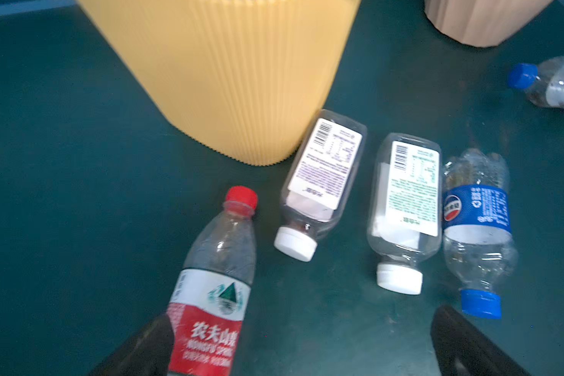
> Moving rightward in the image from the barcode label at [401, 150], is the gripper heading toward or away from the red-and-white label at [207, 306]?
away from
> Supposing the image were spun a quarter turn four times, would the red-and-white label at [207, 306] lie to the right or left of the barcode label at [401, 150]?
left
> Comparing closeness to the camera, which of these claims is a mistake: the red-and-white label at [207, 306] is nearer or the barcode label at [401, 150] is nearer?
the barcode label is nearer
> If you convert top-origin pixel y to y-up coordinates using y' = height - y, which has the larger y', the barcoded white label at [319, 178] or the red-and-white label at [207, 306]?
the barcoded white label
> If this photo were flipped upside down, would the barcode label at [401, 150] appear above the red-and-white label at [207, 306]?
no
